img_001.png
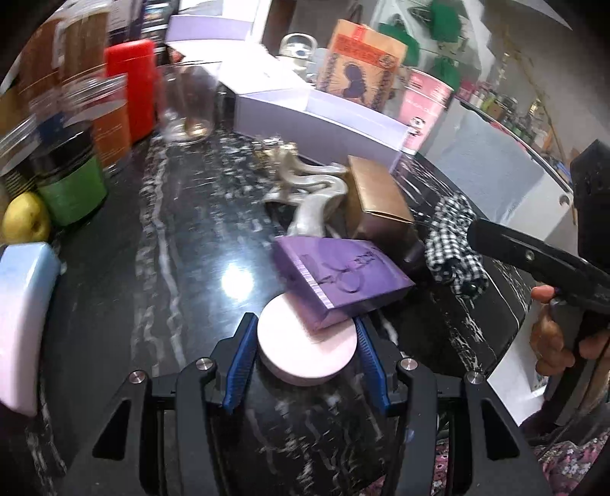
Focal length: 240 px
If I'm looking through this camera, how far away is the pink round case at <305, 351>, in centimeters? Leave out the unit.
9.9

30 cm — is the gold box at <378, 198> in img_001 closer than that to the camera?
Yes.

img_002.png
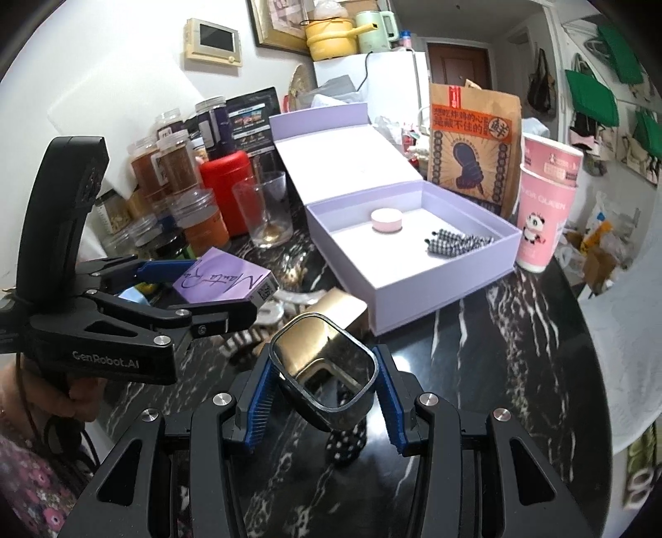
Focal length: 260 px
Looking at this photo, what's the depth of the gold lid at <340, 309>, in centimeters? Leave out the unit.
22.5

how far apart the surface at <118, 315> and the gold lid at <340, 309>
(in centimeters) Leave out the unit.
17.4

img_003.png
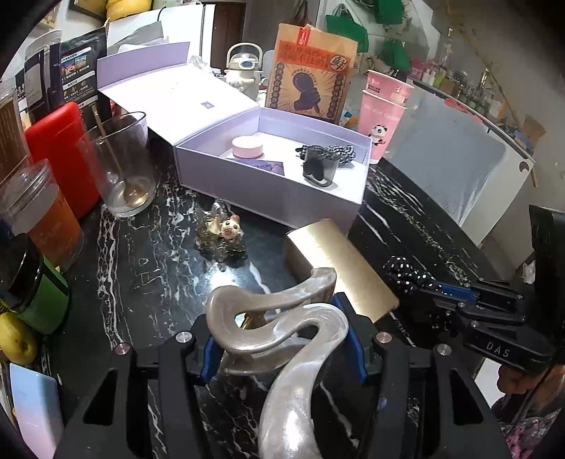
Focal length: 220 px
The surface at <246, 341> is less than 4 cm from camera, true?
No.

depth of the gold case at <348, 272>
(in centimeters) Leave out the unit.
16.0

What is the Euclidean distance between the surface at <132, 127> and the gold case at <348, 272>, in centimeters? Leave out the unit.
23.8

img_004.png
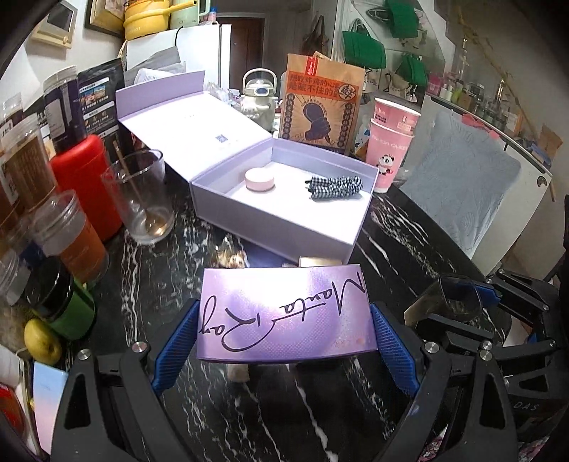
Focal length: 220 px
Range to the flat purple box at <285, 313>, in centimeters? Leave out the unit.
10.2

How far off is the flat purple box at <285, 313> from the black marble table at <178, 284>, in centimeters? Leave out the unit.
17.5

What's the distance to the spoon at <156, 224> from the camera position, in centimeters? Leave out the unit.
25.2

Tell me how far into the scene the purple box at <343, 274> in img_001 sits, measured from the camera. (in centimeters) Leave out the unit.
11.2

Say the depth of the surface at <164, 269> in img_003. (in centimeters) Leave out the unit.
18.3

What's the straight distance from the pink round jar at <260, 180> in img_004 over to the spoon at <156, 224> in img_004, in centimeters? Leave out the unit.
17.8

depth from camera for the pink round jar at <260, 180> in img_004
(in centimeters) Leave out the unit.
34.8

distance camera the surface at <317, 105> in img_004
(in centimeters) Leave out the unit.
36.3

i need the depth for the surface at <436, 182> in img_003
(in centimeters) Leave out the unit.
68.7

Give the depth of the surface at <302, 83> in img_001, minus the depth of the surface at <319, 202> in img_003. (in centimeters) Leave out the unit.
17.7

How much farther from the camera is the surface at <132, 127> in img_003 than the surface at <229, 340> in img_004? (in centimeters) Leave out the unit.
5.9

